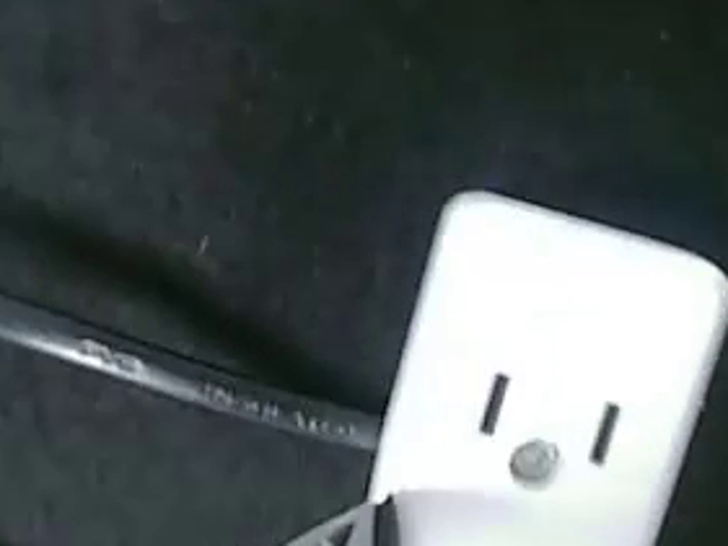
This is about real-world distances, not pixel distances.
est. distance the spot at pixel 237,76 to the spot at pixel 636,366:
0.059m.
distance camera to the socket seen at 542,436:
0.122m.
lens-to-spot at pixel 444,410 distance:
0.123m.
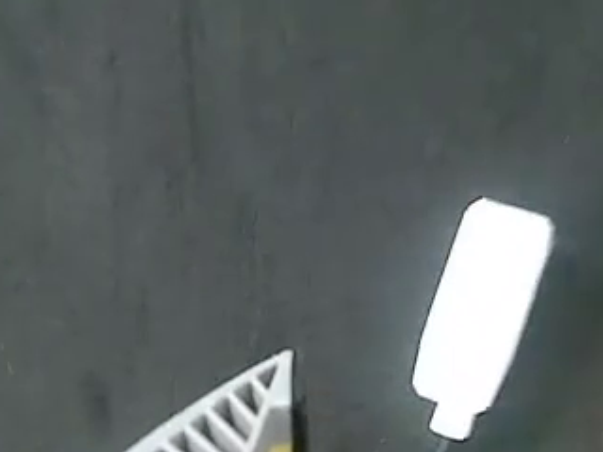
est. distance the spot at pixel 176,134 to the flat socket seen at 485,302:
0.113m.
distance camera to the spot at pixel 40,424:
0.248m.
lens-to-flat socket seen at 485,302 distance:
0.196m.
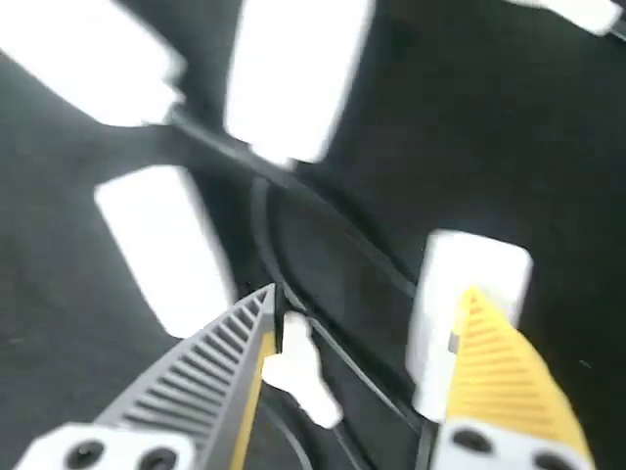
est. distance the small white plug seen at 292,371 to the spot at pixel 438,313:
0.051m.
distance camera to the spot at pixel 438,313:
0.137m.
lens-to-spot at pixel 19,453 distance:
0.164m.
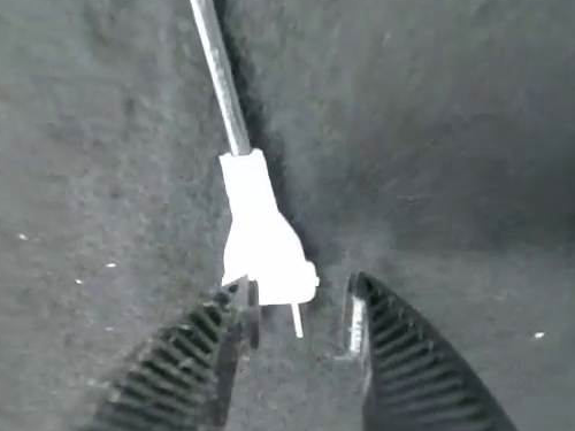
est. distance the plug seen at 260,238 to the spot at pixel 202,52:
0.045m.
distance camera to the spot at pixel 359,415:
0.168m.
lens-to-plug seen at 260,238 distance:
0.128m.
